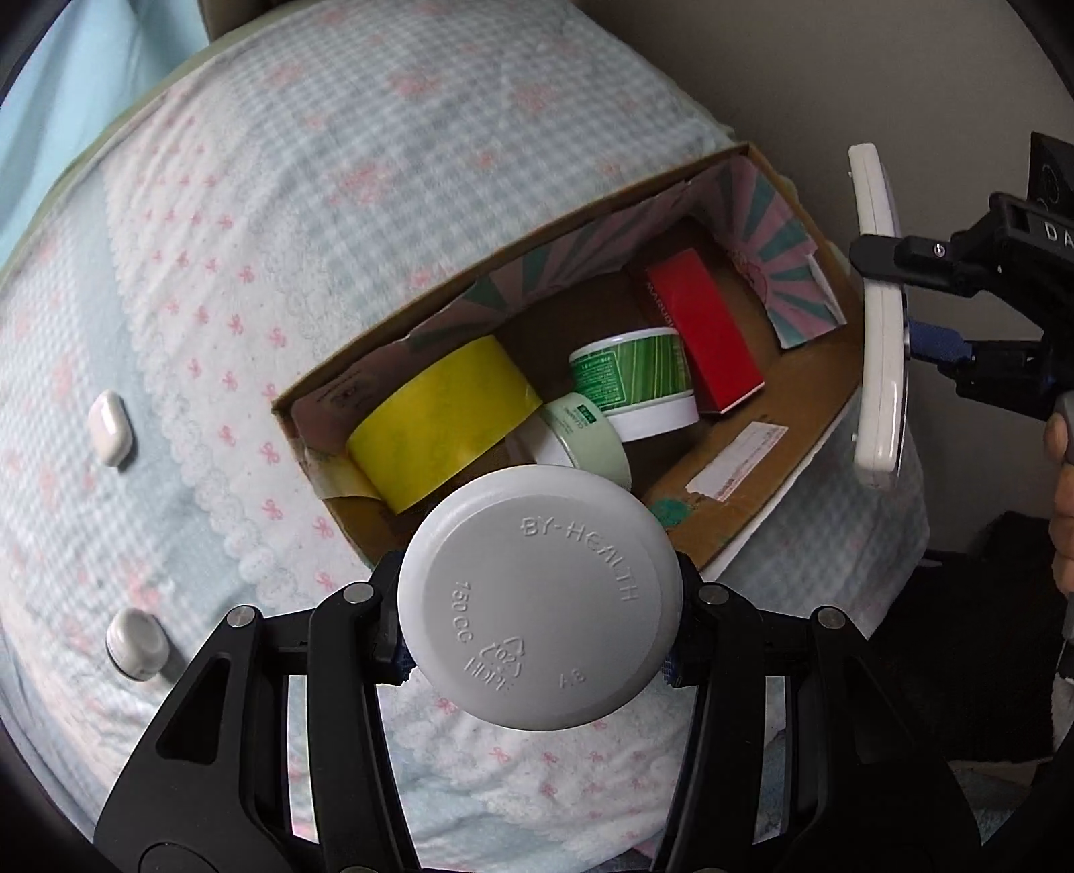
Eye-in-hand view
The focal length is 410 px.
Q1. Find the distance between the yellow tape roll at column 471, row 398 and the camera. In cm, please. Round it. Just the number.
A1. 17

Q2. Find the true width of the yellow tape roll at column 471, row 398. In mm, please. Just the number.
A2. 42

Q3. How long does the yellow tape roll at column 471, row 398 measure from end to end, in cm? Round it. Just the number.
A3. 9

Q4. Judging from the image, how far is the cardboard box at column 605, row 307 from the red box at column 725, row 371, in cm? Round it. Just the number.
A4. 9

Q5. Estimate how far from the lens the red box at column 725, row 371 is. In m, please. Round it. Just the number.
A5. 0.25

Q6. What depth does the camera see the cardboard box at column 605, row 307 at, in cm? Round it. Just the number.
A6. 28

